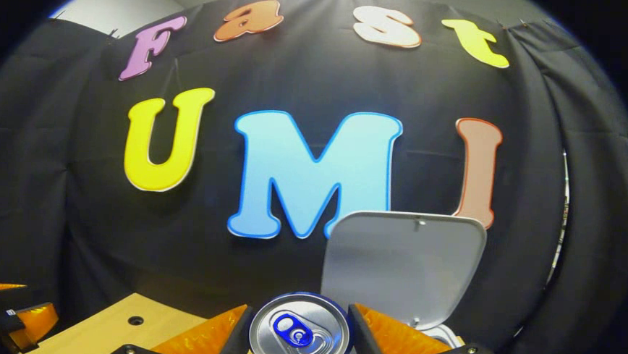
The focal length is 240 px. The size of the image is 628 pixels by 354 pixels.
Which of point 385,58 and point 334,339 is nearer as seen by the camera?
point 334,339

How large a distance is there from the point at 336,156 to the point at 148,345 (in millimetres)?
746

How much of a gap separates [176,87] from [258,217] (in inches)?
18.68

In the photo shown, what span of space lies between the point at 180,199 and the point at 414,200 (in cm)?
53.8

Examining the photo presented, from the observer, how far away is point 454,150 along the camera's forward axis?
1.483ft

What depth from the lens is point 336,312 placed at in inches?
4.50

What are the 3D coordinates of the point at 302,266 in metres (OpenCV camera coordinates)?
(-0.024, 0.216, 0.462)

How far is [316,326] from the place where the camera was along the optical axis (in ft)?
0.353

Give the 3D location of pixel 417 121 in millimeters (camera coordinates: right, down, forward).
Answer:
(228, -144, 462)

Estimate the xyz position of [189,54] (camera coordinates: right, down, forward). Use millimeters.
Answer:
(-354, -439, 527)

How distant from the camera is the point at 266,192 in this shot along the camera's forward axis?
465mm

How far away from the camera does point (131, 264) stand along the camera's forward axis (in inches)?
20.18

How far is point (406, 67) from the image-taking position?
0.482 m

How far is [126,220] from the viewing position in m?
0.505

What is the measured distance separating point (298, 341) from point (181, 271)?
0.563 metres

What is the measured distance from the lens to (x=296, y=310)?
0.115 m

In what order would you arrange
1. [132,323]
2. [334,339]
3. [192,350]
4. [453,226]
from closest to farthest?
[192,350]
[334,339]
[453,226]
[132,323]

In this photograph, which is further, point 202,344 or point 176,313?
point 176,313

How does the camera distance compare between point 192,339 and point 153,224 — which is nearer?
point 192,339

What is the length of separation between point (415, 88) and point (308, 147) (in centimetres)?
30.5

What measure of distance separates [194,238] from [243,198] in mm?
184

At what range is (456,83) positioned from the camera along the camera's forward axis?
18.41 inches

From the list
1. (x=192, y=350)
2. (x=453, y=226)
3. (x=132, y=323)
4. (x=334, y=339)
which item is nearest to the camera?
(x=192, y=350)
